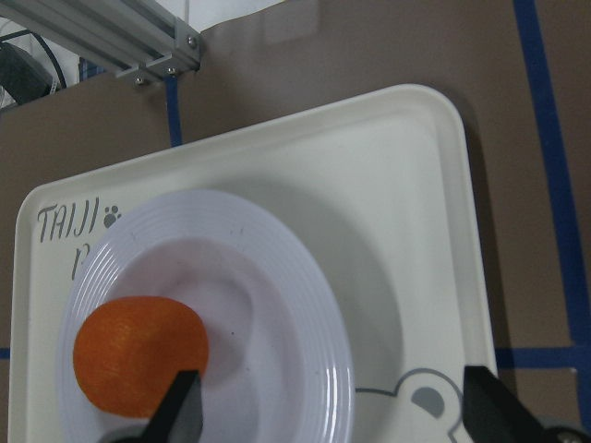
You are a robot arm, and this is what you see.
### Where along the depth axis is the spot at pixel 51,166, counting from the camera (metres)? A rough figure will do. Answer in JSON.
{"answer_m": 0.39}

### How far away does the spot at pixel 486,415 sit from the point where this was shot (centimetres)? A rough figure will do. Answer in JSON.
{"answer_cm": 13}

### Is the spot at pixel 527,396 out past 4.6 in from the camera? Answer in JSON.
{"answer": true}

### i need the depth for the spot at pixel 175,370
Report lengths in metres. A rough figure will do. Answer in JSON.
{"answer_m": 0.24}

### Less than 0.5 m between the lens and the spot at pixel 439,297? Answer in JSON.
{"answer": true}

